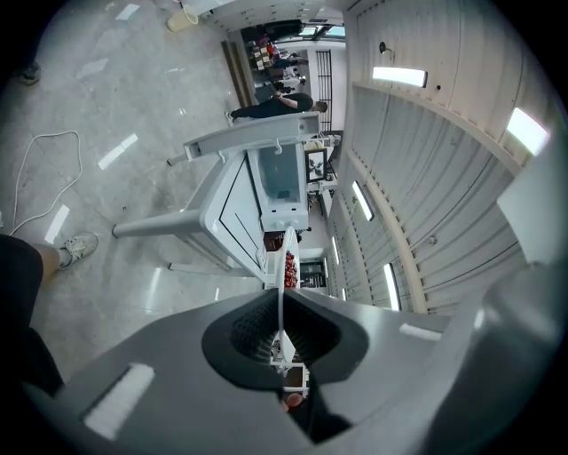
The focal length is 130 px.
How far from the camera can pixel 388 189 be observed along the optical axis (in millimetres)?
2233

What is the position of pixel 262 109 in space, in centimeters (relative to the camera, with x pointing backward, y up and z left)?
(-168.6, 179.2, 28.9)

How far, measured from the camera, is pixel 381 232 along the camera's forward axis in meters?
2.58

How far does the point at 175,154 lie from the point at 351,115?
4.03 metres

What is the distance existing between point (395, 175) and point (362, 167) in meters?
1.23

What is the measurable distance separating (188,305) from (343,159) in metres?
4.87

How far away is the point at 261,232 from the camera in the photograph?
71.5 centimetres

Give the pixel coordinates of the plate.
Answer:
(281, 267)

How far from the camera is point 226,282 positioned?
163.0cm

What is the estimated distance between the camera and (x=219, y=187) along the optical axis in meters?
0.35

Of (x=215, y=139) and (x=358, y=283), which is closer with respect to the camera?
(x=215, y=139)

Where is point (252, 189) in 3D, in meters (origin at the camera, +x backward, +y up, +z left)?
(-0.610, 0.167, 0.134)

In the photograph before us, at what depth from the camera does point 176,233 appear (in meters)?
0.36

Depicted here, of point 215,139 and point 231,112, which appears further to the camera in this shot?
point 231,112

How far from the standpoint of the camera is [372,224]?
2.95 meters

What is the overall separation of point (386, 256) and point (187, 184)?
3.55 metres

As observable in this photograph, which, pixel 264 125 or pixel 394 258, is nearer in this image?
pixel 264 125

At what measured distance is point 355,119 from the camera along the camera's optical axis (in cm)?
276.3
